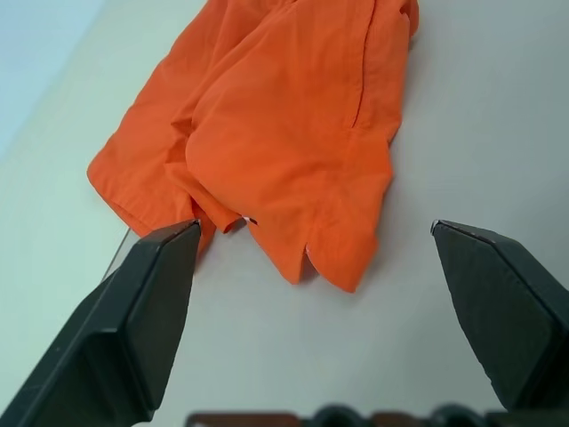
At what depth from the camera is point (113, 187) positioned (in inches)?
11.91

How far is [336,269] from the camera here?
17.9 cm

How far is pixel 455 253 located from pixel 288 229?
11.8 centimetres

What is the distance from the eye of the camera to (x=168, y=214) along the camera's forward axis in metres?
0.26

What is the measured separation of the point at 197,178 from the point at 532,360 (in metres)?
0.20

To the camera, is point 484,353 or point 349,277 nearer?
point 484,353

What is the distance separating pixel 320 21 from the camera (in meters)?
0.24

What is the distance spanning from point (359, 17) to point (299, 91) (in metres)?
0.06

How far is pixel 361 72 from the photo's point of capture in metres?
0.23

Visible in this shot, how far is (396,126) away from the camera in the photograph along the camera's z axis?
0.23 meters

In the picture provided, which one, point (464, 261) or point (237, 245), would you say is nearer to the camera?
point (464, 261)

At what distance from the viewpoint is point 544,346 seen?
0.197 feet

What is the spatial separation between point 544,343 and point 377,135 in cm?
18.1

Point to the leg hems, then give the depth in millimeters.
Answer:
(342, 268), 178 millimeters

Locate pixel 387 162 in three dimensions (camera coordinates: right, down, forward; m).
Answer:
(0.063, -0.032, 0.214)

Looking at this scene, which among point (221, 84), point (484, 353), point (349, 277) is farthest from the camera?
point (221, 84)

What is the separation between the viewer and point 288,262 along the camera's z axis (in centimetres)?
20.6

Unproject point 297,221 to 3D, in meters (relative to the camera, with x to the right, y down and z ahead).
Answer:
(0.008, 0.004, 0.200)
